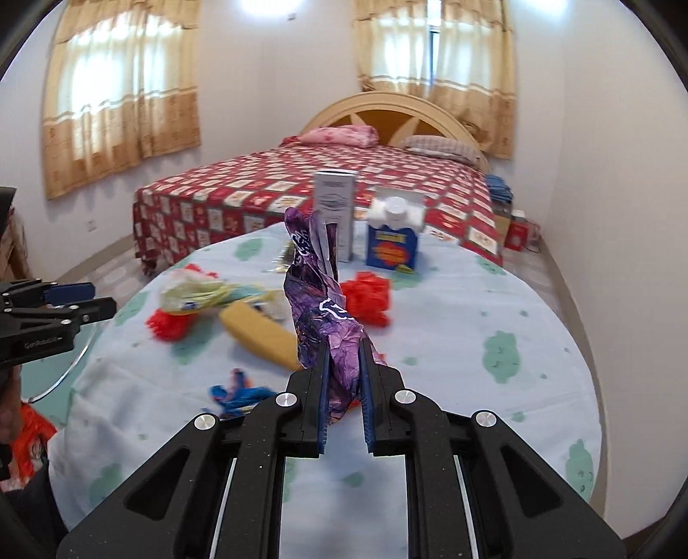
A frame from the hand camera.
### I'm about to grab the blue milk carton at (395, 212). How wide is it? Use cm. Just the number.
6.9

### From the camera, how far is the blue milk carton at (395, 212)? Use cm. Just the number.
32.4

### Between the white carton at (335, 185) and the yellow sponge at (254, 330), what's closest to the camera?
yellow sponge

